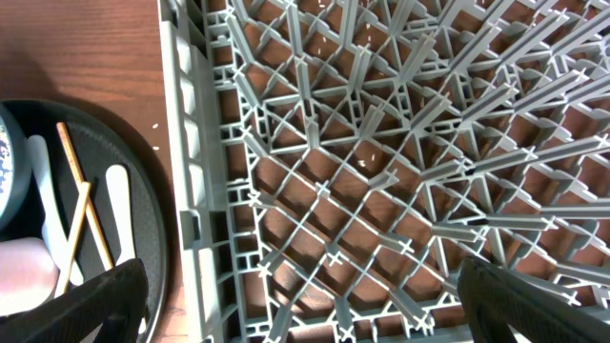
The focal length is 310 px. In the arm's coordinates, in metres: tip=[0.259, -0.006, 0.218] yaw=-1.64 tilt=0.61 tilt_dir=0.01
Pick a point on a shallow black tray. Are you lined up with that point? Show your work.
Shallow black tray: at (102, 151)
Where the gripper would land, going straight down: (315, 243)
Gap right in the picture ≈ -0.235 m
Gap up in the picture ≈ 0.098 m
Picture right, in the arm's axes = (cos(yaw), sin(yaw)) = (cos(-1.64), sin(-1.64)) = (-0.069, -0.998)
Picture up, in the arm's axes = (-sin(yaw), cos(yaw)) = (0.998, -0.069)
Move = gap right × picture right + gap up × picture up = -0.235 × (-0.069, -0.998) + 0.098 × (0.998, -0.069) = (0.114, 0.228) m
Target = tip + move = (0.259, -0.006) + (0.114, 0.228) = (0.373, 0.222) m
Length of the move = √(0.114² + 0.228²) = 0.255 m
Lined up (within 0.02 m)? 0.255 ≥ 0.02, so no
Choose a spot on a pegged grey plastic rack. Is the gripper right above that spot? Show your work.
Pegged grey plastic rack: at (398, 96)
Where the gripper would land, going straight down: (315, 243)
Gap right in the picture ≈ 0.088 m
Gap up in the picture ≈ 0.150 m
Picture right, in the arm's axes = (cos(yaw), sin(yaw)) = (cos(-1.64), sin(-1.64)) = (-0.069, -0.998)
Picture up, in the arm's axes = (-sin(yaw), cos(yaw)) = (0.998, -0.069)
Move = gap right × picture right + gap up × picture up = 0.088 × (-0.069, -0.998) + 0.150 × (0.998, -0.069) = (0.144, -0.098) m
Target = tip + move = (0.259, -0.006) + (0.144, -0.098) = (0.403, -0.104) m
Length of the move = √(0.144² + (-0.098)²) = 0.174 m
Lined up (within 0.02 m)? 0.174 ≥ 0.02, so no
